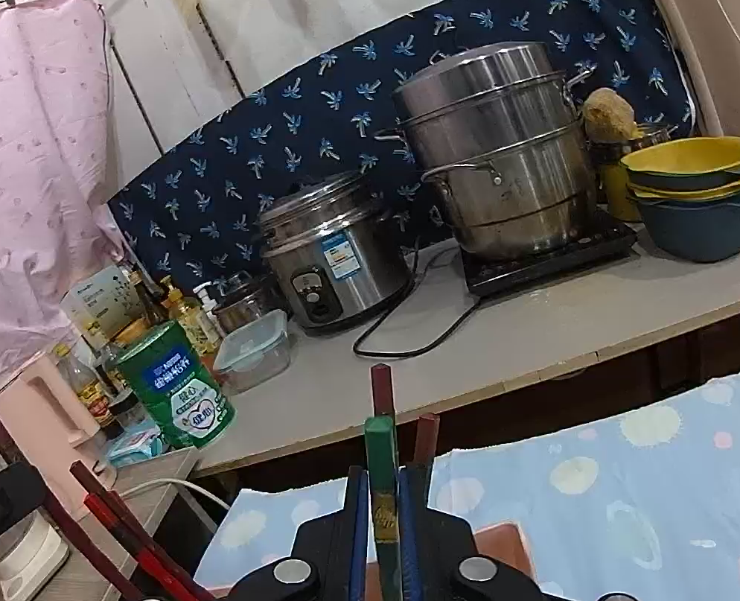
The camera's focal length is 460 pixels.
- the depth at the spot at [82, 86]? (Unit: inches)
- 38.2 inches
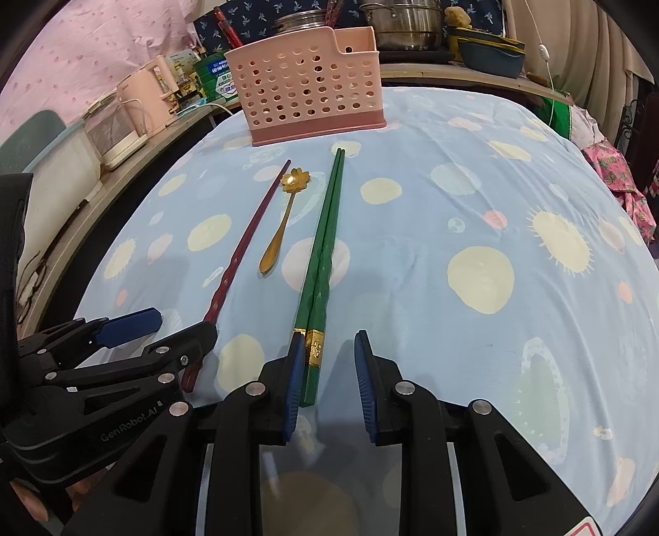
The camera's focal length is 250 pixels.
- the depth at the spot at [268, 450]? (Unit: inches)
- 4.0 inches
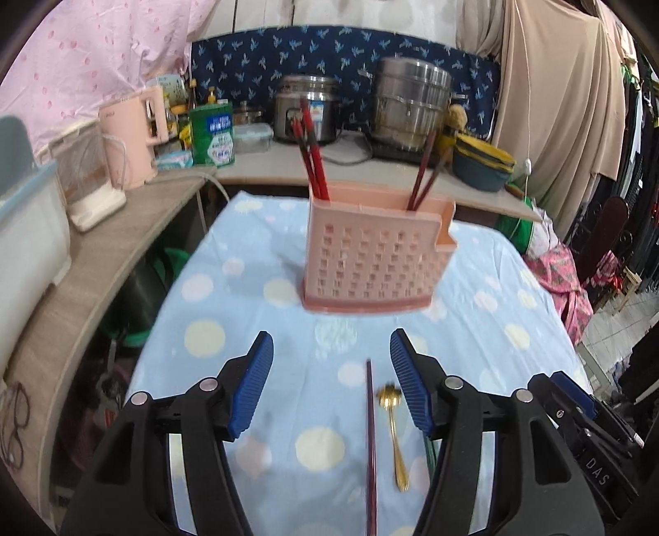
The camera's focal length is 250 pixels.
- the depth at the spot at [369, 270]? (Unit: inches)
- 11.0 inches
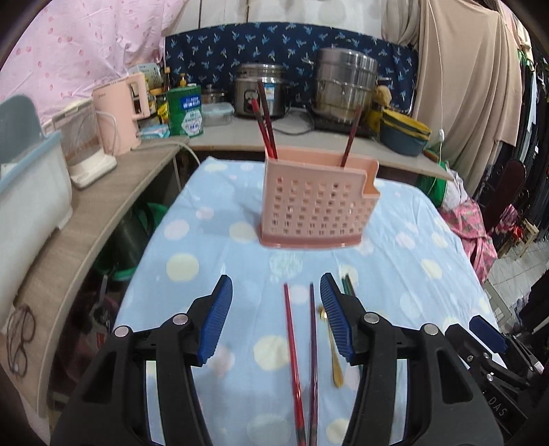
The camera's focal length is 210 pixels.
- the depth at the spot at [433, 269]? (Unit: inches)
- 12.6 inches
